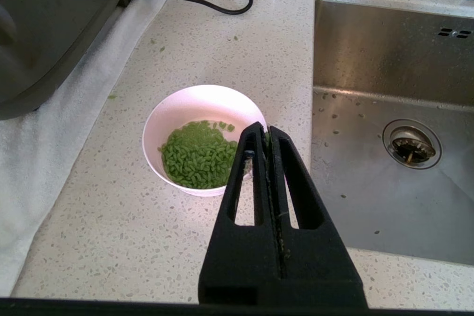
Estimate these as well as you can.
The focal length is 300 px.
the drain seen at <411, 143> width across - 10.5 cm
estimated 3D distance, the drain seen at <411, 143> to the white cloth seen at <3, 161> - 61.0 cm
